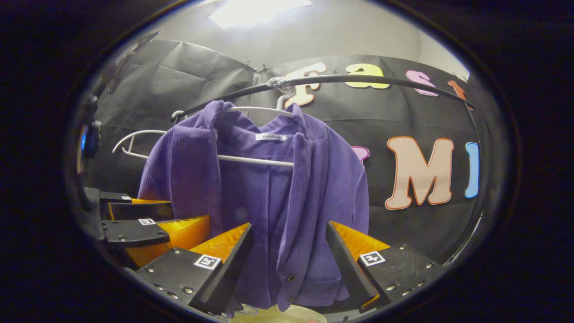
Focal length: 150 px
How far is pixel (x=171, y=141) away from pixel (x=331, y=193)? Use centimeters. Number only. 26.7
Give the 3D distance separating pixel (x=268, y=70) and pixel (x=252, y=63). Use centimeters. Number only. 17.0
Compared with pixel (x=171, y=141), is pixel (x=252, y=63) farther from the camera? Yes
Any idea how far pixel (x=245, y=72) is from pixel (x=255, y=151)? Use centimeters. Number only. 93.7
